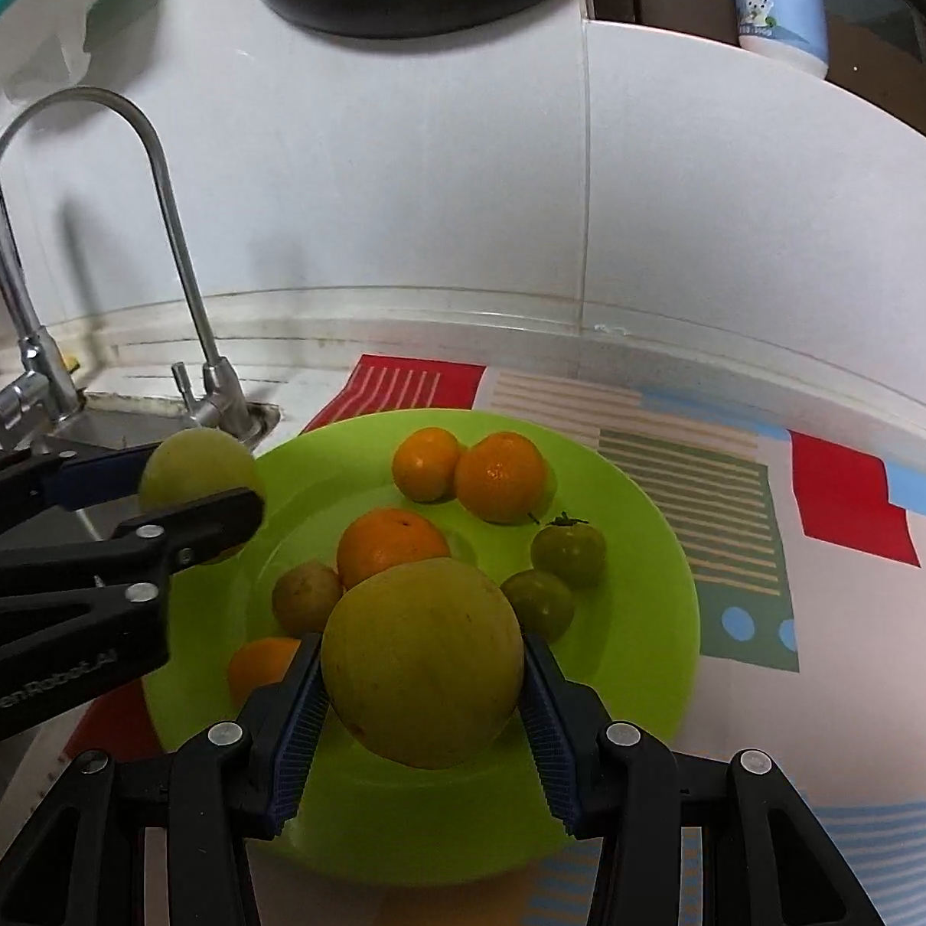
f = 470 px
Width-wise, the large yellow-green round fruit at pixel x=422, y=647 comes in at 1.7 inches.
The distance between the lens and the curved metal faucet at pixel x=222, y=405 is 11.2 inches.
The range from the camera to the colourful patchwork cloth at pixel x=813, y=624 is 6.1 inches.
